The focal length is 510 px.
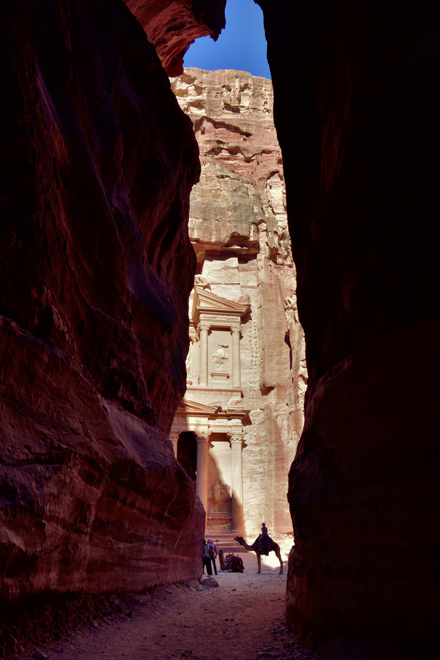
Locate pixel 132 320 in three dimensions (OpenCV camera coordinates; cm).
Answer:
(-124, -13, 716)

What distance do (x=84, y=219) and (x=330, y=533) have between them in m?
4.27

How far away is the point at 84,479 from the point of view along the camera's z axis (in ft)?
15.2

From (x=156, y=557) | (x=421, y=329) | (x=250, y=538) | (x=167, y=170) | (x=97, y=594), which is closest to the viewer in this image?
(x=421, y=329)

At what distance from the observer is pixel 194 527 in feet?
33.0

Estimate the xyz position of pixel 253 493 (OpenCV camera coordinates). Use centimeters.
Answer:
(205, 987, 3070)

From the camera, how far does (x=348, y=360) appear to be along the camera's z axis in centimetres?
447

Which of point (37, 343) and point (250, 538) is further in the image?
point (250, 538)

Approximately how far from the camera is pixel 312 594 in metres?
4.60

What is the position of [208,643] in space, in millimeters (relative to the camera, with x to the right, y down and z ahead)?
(-114, 3165, 5137)

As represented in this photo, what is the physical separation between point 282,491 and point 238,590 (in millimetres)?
19623

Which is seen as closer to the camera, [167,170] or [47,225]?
[47,225]

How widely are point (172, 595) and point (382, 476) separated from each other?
5.60 meters

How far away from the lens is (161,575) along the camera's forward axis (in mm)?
7914

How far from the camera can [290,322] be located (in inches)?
1344

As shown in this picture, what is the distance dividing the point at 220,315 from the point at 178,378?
934 inches

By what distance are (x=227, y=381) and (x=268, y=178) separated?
17.4 meters

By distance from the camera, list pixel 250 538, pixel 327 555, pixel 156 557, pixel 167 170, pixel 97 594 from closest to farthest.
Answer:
pixel 327 555, pixel 97 594, pixel 156 557, pixel 167 170, pixel 250 538

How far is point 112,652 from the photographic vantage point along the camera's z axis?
4289 mm

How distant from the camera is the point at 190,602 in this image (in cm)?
804

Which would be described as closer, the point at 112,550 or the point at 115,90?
the point at 112,550

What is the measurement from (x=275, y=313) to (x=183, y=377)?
24.2 metres

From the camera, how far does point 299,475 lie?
17.6 feet
